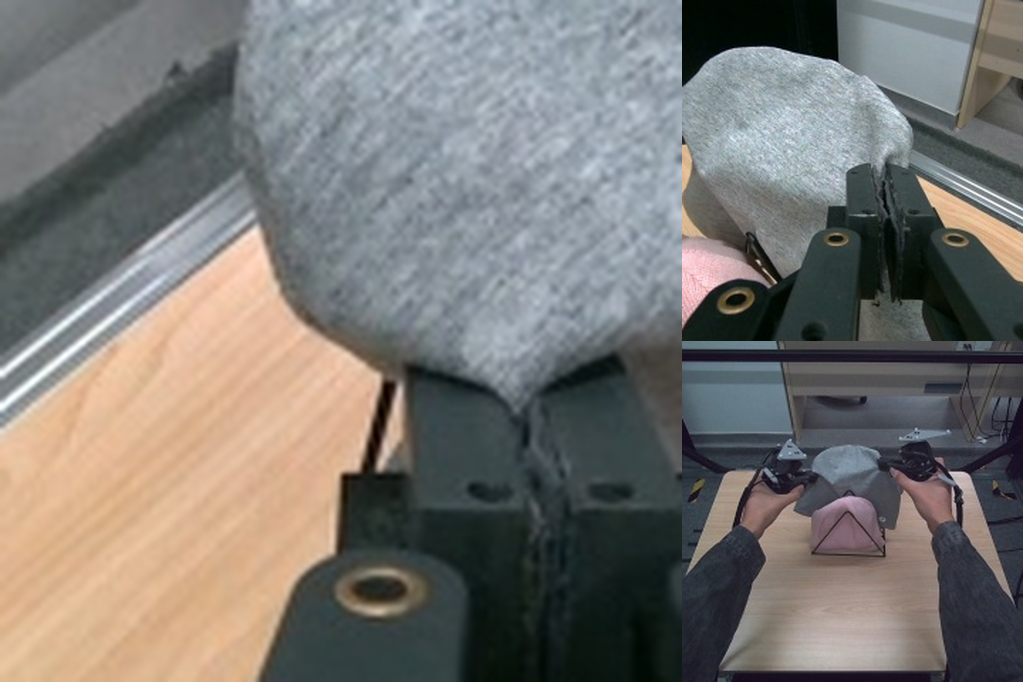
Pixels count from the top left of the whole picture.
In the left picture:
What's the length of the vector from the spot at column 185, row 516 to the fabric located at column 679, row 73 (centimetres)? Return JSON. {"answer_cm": 28.2}
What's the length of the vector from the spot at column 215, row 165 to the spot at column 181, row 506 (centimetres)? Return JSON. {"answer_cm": 104.3}
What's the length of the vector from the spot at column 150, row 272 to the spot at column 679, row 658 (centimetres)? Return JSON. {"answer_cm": 122.5}
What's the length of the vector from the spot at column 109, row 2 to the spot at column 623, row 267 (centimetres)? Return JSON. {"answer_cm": 164.8}
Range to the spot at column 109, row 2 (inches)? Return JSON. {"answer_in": 64.2}
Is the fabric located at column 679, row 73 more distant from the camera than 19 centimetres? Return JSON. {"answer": false}
